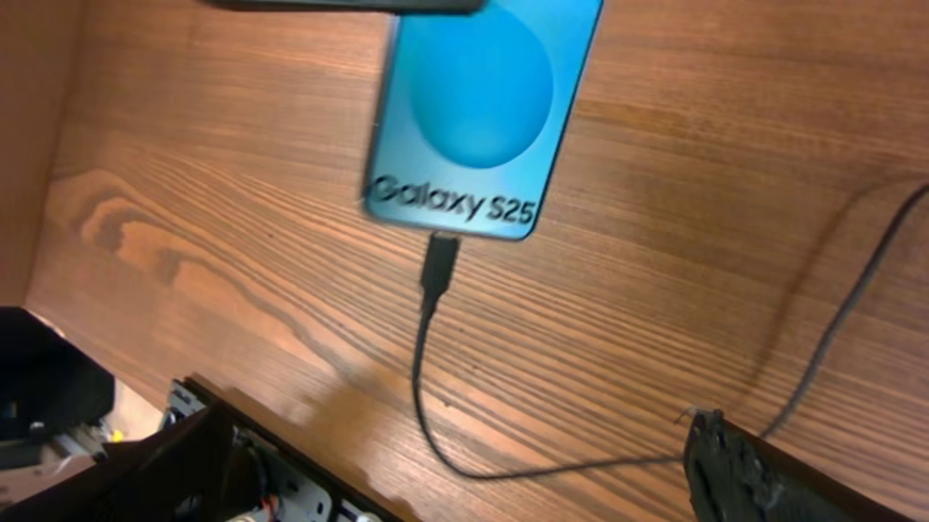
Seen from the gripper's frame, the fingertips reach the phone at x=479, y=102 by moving 0.6 centimetres to the right, 5.3 centimetres up and 9.8 centimetres forward.
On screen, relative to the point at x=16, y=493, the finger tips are higher.
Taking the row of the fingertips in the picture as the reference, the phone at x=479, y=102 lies above it.
